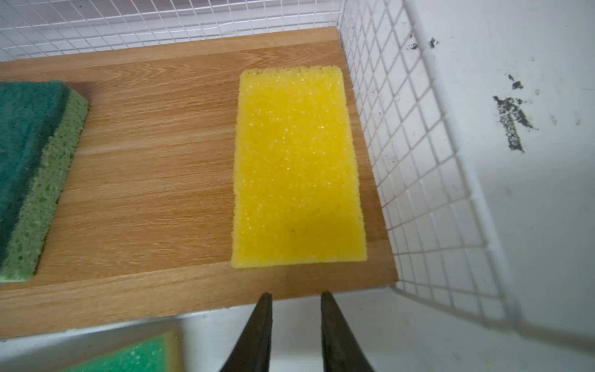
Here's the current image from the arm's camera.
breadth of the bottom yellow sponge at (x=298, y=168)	70 mm
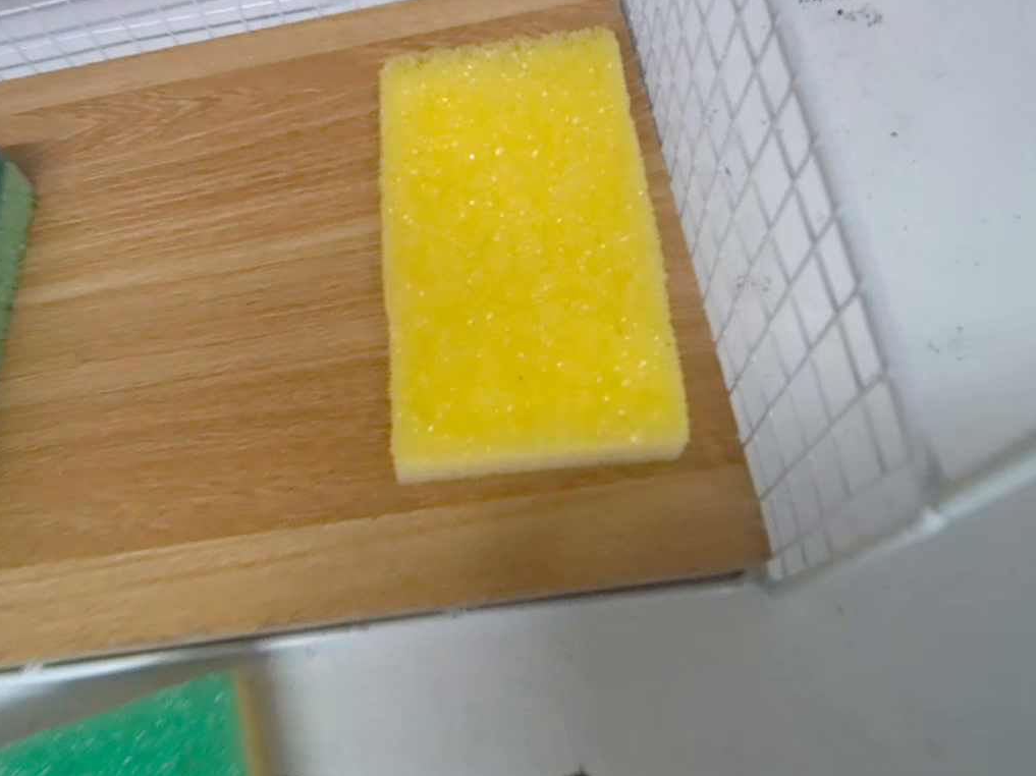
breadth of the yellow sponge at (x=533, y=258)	69 mm
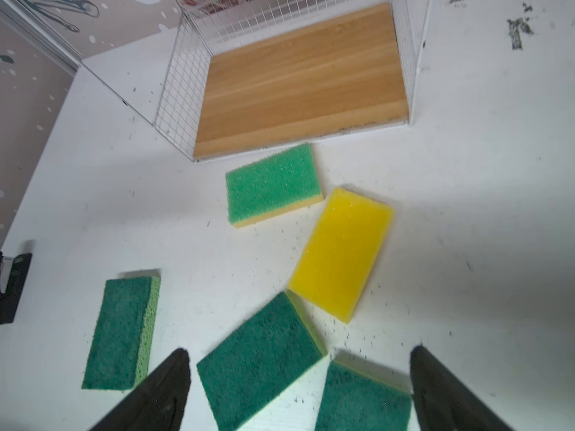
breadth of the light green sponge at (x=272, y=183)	72 mm
